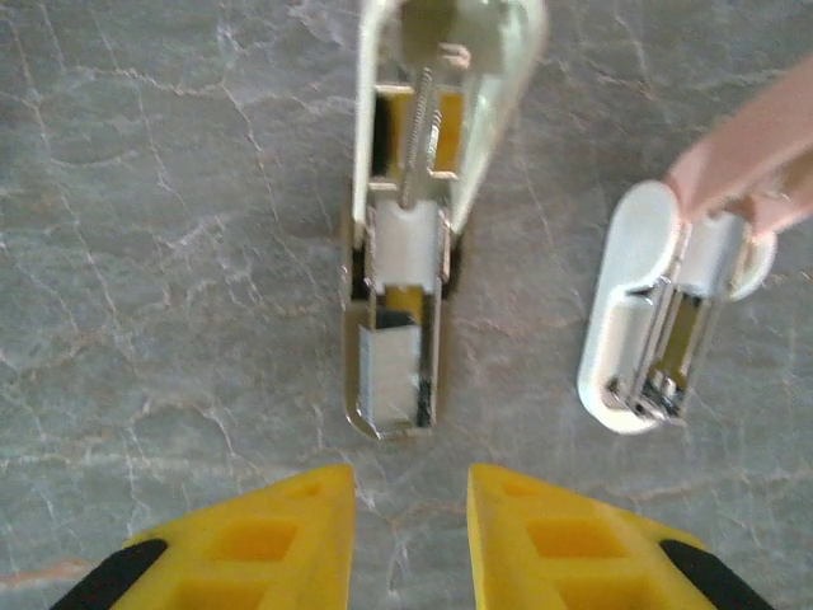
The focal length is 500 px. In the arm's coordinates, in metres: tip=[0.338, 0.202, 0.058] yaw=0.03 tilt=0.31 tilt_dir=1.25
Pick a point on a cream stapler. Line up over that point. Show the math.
Cream stapler: pixel (404, 242)
Where the gripper would land: (402, 434)
Gap right in the picture ~ 0.000 m
Gap up in the picture ~ 0.045 m
Picture right, in the arm's axes = (cos(yaw), sin(yaw)) = (cos(0.03), sin(0.03)) = (1.000, 0.030)
Picture up, in the arm's axes = (-sin(yaw), cos(yaw)) = (-0.030, 1.000)
Move = gap right * picture right + gap up * picture up = 0.000 * (1.000, 0.030) + 0.045 * (-0.030, 1.000) = (-0.001, 0.045) m
New position = tip + move = (0.338, 0.202) + (-0.001, 0.045) = (0.337, 0.247) m
Distance to move = sqrt((-0.001)**2 + 0.045**2) = 0.045 m
Lined up to begin with (within 0.02 m)? 0.045 >= 0.02, so no
